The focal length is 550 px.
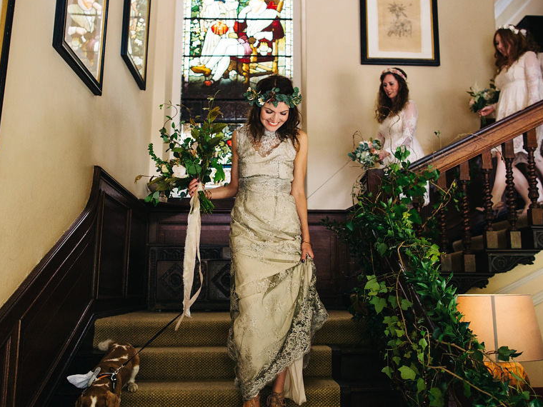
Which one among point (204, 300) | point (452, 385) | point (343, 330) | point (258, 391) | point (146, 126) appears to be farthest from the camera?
point (146, 126)

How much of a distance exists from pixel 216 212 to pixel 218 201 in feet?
0.85

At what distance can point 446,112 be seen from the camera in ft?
18.0

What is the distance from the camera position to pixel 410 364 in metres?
2.41

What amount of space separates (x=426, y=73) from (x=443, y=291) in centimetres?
367

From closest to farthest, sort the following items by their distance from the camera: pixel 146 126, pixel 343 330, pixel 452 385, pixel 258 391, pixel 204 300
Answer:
pixel 452 385 → pixel 258 391 → pixel 343 330 → pixel 204 300 → pixel 146 126

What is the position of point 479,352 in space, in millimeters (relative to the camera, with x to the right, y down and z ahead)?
(775, 553, 2093)

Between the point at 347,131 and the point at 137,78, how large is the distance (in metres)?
2.10

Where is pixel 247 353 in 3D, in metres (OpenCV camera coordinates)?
(-0.11, 0.69, 2.57)

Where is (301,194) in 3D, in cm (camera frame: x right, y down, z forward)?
(16, -5, 286)

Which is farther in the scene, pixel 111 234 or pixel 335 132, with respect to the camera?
pixel 335 132

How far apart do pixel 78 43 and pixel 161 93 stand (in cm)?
224

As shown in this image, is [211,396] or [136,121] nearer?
[211,396]

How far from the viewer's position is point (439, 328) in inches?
89.4

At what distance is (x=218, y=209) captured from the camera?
4.75 metres

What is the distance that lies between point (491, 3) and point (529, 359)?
410 cm

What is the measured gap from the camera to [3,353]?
7.09ft

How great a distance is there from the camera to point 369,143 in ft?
16.0

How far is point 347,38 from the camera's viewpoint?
5537mm

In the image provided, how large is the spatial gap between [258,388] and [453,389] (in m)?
0.86

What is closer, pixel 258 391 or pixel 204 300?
pixel 258 391

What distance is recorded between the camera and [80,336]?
3.00 meters

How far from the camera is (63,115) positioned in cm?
282
